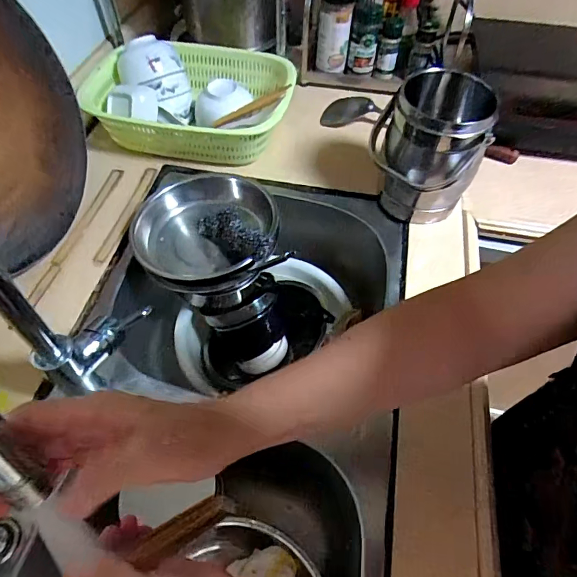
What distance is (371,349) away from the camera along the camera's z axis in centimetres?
31.3

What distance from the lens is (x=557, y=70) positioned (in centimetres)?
94.2

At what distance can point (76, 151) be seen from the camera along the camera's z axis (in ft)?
2.169

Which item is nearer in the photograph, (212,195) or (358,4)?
(212,195)

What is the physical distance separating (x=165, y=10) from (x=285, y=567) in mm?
1085

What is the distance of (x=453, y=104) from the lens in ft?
2.033

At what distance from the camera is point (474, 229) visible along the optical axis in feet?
2.259

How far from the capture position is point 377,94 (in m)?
0.871

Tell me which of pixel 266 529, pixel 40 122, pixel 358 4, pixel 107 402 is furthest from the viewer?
pixel 358 4

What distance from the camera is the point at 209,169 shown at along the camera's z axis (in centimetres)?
74.6

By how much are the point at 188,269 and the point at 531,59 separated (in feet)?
2.953

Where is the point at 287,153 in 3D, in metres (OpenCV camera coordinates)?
(-0.001, -0.263, 0.826)

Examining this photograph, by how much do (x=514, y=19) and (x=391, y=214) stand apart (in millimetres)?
650

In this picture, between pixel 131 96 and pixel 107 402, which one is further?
pixel 131 96

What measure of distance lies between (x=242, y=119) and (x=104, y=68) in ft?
0.941

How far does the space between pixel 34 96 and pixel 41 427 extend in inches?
20.95

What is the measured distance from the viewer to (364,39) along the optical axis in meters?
0.832

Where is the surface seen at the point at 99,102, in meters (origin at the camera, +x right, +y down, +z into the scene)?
(-0.345, -0.339, 0.778)

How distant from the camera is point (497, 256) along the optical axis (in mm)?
695

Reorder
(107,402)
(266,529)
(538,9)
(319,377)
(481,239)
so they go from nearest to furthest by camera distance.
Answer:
(107,402) < (319,377) < (266,529) < (481,239) < (538,9)

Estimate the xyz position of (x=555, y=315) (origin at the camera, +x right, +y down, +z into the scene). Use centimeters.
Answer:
(18.1, 1.8, 28.6)

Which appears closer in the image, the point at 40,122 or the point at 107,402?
the point at 107,402

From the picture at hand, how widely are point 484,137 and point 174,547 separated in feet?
1.871
